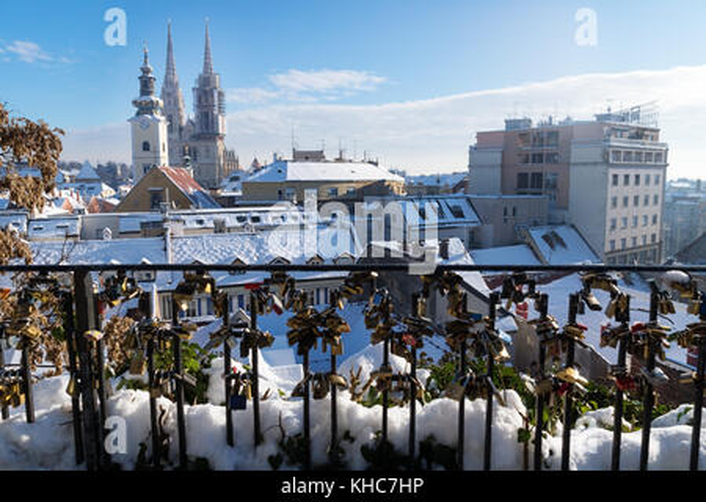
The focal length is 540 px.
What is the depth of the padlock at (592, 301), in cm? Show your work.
Opposite edges: (583, 288), (600, 311)
True span ≈ 12.2 cm
Apparent span = √((600 - 583)² + (311 - 288)²) = 29 px
Distance = focal length × true span / apparent span = 540 × 12.2 / 29 = 227.2 cm
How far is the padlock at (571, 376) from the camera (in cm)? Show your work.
Opposite edges: (555, 374), (588, 381)
True span ≈ 14.7 cm
Apparent span = √((588 - 555)² + (381 - 374)²) = 34 px
Distance = focal length × true span / apparent span = 540 × 14.7 / 34 = 233.5 cm
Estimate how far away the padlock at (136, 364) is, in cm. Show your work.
Opposite edges: (139, 349), (138, 375)
True span ≈ 12.5 cm
Apparent span = √((139 - 138)² + (375 - 349)²) = 26 px
Distance = focal length × true span / apparent span = 540 × 12.5 / 26 = 259.6 cm
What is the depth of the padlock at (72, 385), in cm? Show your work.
Opposite edges: (75, 375), (70, 396)
True span ≈ 10.1 cm
Apparent span = √((75 - 70)² + (396 - 375)²) = 22 px
Distance = focal length × true span / apparent span = 540 × 10.1 / 22 = 247.9 cm
